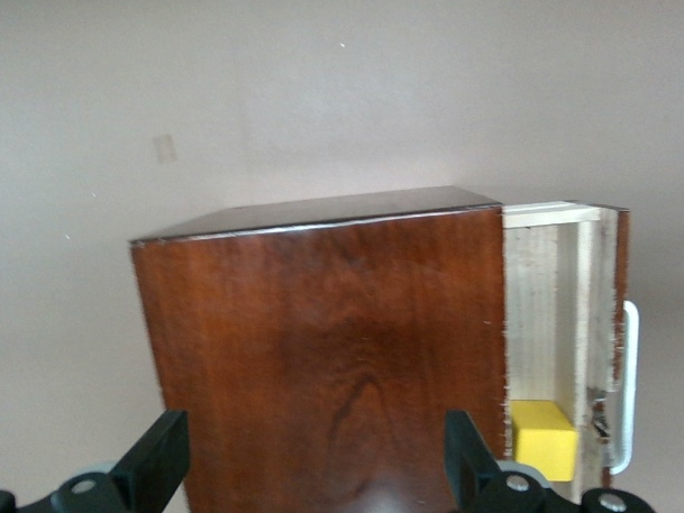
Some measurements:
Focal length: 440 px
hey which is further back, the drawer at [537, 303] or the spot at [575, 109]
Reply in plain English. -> Of the drawer at [537, 303] and the spot at [575, 109], the camera is farther from the spot at [575, 109].
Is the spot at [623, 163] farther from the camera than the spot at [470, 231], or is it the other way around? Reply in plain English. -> Seen from the camera, of the spot at [623, 163] and the spot at [470, 231] the further one is the spot at [623, 163].
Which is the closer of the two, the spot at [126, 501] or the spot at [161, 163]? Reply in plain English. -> The spot at [126, 501] and the spot at [161, 163] differ in depth, and the closer of them is the spot at [126, 501].
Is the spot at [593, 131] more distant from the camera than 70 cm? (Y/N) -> N.
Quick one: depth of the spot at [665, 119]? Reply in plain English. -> The camera's distance to the spot at [665, 119] comes out to 45.5 cm.
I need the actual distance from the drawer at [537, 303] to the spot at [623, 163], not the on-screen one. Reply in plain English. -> The segment joining the drawer at [537, 303] and the spot at [623, 163] has a length of 20.5 cm.
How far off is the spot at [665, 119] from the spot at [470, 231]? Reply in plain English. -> As the crow flies, the spot at [470, 231] to the spot at [665, 119] is 33.3 cm.
